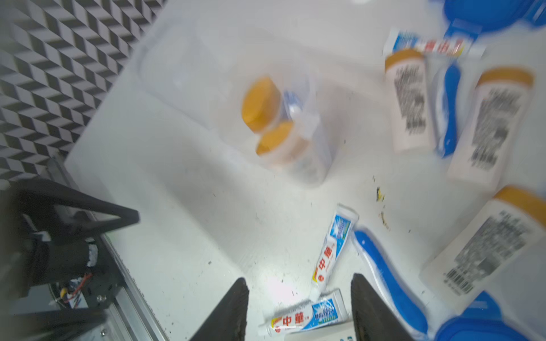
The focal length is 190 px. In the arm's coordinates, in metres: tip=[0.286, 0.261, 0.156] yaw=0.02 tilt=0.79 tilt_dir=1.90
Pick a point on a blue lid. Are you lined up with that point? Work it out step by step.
Blue lid: pixel (480, 324)
Spot straight below the gripper: (324, 259)
Error right in the picture: about 0.138 m
Error up in the picture: about -0.047 m
Picture right, in the arm's axes = (cos(yaw), sin(yaw)) = (cos(0.02), sin(0.02)) = (1.000, 0.020)
Picture up, in the arm's axes = (-sin(yaw), cos(yaw)) = (-0.020, 1.000)
Move = error right * picture right + error up * picture up = 0.138 * (1.000, 0.020) + (-0.047) * (-0.020, 1.000) = (0.139, -0.044) m
Target = tip + move = (0.286, 0.261) + (0.139, -0.044) = (0.425, 0.217) m
Length of the move = sqrt(0.139^2 + (-0.044)^2) = 0.146 m
Lined up (within 0.02 m)? 0.146 >= 0.02, so no
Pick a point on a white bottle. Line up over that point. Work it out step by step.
White bottle: pixel (505, 84)
Spot straight below the gripper: (324, 259)
Error right in the picture: about 0.193 m
Error up in the picture: about 0.167 m
Picture right, in the arm's axes = (cos(yaw), sin(yaw)) = (cos(0.02), sin(0.02)) = (1.000, 0.020)
Picture up, in the arm's axes = (-sin(yaw), cos(yaw)) = (-0.020, 1.000)
Move = error right * picture right + error up * picture up = 0.193 * (1.000, 0.020) + 0.167 * (-0.020, 1.000) = (0.190, 0.171) m
Target = tip + move = (0.286, 0.261) + (0.190, 0.171) = (0.476, 0.432) m
Length of the move = sqrt(0.190^2 + 0.171^2) = 0.256 m
Lined up before the move (within 0.02 m)? 0.256 >= 0.02, so no
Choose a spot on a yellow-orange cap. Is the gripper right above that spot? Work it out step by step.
Yellow-orange cap: pixel (408, 53)
Spot straight below the gripper: (324, 259)
Error right in the picture: about 0.114 m
Error up in the picture: about 0.227 m
Picture right, in the arm's axes = (cos(yaw), sin(yaw)) = (cos(0.02), sin(0.02)) = (1.000, 0.020)
Picture up, in the arm's axes = (-sin(yaw), cos(yaw)) = (-0.020, 1.000)
Move = error right * picture right + error up * picture up = 0.114 * (1.000, 0.020) + 0.227 * (-0.020, 1.000) = (0.109, 0.229) m
Target = tip + move = (0.286, 0.261) + (0.109, 0.229) = (0.395, 0.490) m
Length of the move = sqrt(0.109^2 + 0.229^2) = 0.254 m
Lined up (within 0.02 m)? 0.254 >= 0.02, so no
